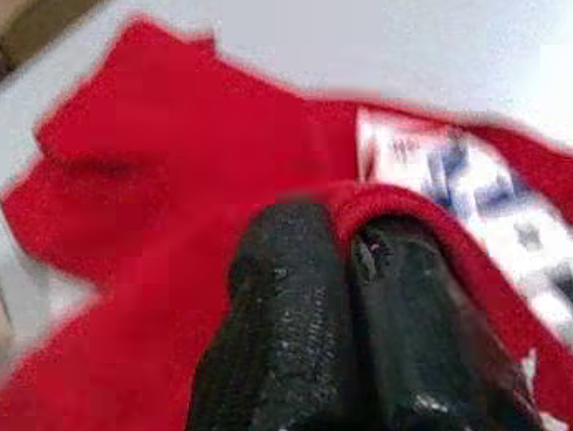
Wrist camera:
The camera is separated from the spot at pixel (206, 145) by 342 mm.
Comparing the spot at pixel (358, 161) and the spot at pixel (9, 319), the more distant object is the spot at pixel (9, 319).
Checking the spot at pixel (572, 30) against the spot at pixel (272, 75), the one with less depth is the spot at pixel (572, 30).
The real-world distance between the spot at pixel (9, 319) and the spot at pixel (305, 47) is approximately 239 mm.
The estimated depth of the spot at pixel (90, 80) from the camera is 446 mm.
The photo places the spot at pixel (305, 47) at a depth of 428 mm.
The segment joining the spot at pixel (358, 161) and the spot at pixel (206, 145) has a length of 94 mm.
